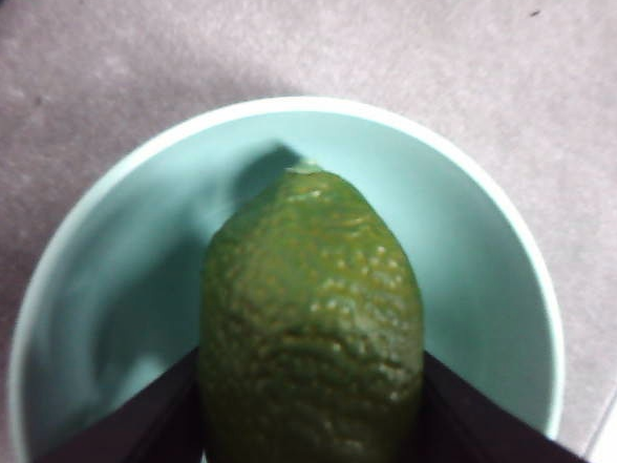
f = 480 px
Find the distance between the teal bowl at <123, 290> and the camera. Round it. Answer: Approx. 0.13 m
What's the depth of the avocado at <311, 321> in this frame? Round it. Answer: Approx. 0.08 m
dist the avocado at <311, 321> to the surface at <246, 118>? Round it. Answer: Approx. 0.05 m
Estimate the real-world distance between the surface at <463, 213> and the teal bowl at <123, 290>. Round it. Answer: Approx. 0.09 m
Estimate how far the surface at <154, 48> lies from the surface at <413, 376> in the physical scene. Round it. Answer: Approx. 0.13 m
